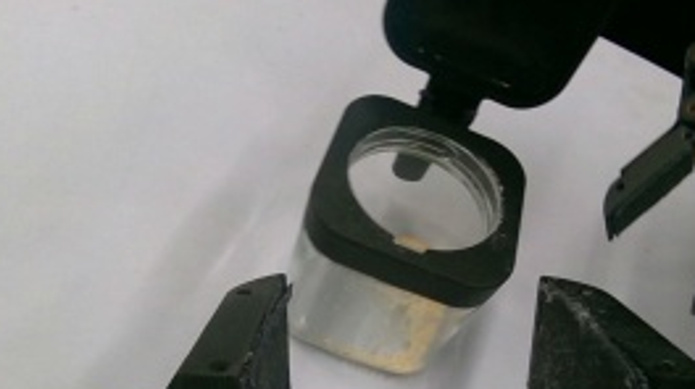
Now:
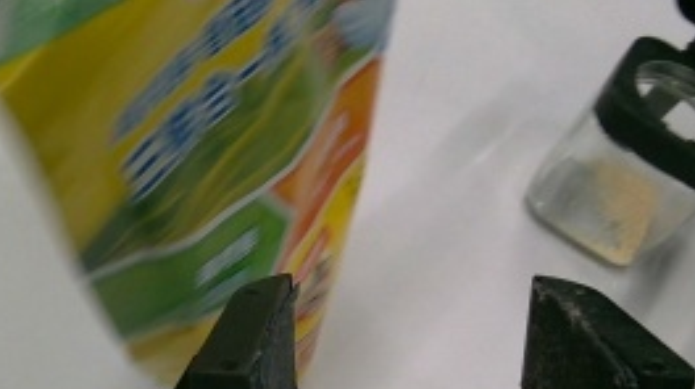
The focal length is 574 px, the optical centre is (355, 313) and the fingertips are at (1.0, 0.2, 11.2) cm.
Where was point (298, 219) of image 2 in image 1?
out of view
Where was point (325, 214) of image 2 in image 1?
out of view
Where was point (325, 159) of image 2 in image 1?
out of view
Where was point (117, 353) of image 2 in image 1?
out of view
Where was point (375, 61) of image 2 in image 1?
out of view
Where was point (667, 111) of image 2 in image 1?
[420, 177]
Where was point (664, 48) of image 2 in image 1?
[393, 105]
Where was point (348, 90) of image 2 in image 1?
out of view
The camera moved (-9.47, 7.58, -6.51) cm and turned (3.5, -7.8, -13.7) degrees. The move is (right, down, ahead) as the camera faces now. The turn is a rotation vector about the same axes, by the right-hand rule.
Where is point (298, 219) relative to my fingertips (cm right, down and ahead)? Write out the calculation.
Same point in image 1: out of view, so can't triangulate
Depth ~ 14.8 cm
Right of the camera = (x - centre x) * depth / focal length = (298 - 355) * 14.8 / 574 = -1.5 cm
Down from the camera = (y - centre y) * depth / focal length = (219 - 313) * 14.8 / 574 = -2.4 cm
Offset = (right, down, depth) - fingertips = (-1.5, -2.4, 14.8) - (1.0, 0.2, 11.2) = (-2.5, -2.6, 3.6) cm
Between the fingers? no
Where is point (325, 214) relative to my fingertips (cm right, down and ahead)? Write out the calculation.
Same point in image 1: out of view, so can't triangulate
Depth ~ 16.3 cm
Right of the camera = (x - centre x) * depth / focal length = (325 - 355) * 16.3 / 574 = -0.9 cm
Down from the camera = (y - centre y) * depth / focal length = (214 - 313) * 16.3 / 574 = -2.8 cm
Offset = (right, down, depth) - fingertips = (-0.9, -2.8, 16.3) - (1.0, 0.2, 11.2) = (-1.9, -3.0, 5.1) cm
Between the fingers? no
